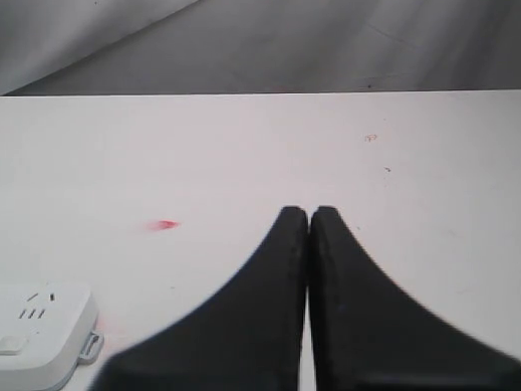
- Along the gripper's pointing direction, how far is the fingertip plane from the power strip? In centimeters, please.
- 14.6cm.
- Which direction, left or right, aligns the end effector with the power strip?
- Left.
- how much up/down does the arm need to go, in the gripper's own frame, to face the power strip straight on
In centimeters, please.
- 15.3cm down.
